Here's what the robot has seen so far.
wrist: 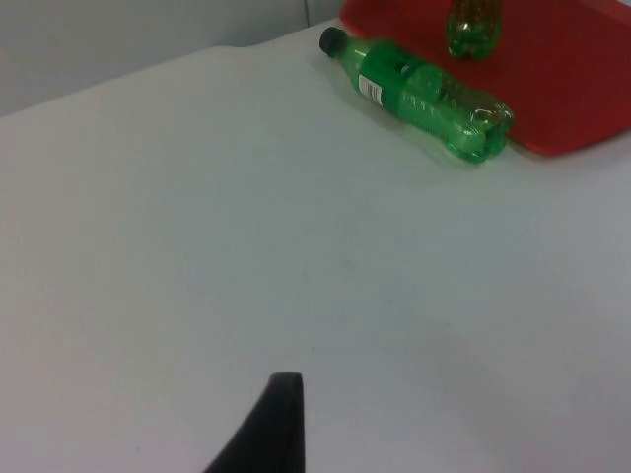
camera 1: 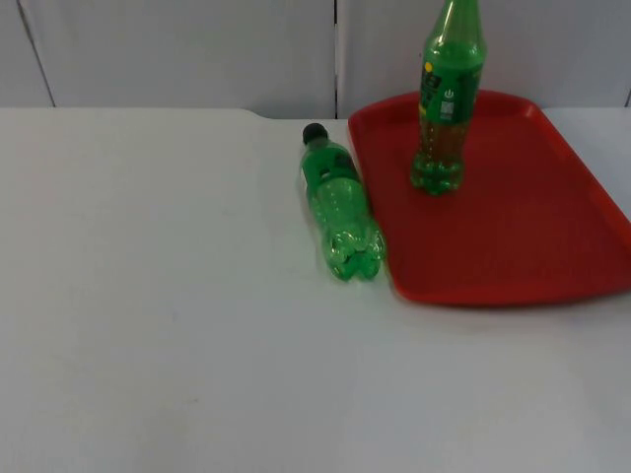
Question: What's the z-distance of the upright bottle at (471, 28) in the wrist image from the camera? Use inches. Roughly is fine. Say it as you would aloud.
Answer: Twenty-five inches

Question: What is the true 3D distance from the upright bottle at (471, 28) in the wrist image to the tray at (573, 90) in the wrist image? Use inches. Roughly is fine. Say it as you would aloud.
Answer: Five inches

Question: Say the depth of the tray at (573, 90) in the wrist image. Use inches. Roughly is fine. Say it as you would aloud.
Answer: Twenty-five inches

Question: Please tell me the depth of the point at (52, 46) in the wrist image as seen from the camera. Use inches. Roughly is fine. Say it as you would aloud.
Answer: Twenty-six inches

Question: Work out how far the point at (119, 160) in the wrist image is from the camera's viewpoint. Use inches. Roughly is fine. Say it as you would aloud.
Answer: Twenty-four inches

